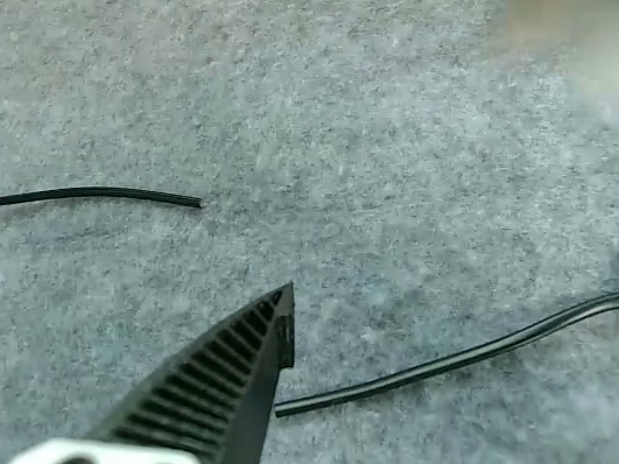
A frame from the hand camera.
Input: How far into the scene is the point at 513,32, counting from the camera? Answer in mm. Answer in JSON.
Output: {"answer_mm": 233}
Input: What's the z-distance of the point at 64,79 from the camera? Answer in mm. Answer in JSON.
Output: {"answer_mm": 271}
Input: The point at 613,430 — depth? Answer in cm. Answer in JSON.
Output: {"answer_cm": 17.3}
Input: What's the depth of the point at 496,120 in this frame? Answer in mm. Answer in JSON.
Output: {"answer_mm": 219}
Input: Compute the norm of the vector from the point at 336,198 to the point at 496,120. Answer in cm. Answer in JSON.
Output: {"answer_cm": 7.4}
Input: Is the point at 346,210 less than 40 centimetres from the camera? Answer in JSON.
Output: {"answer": true}
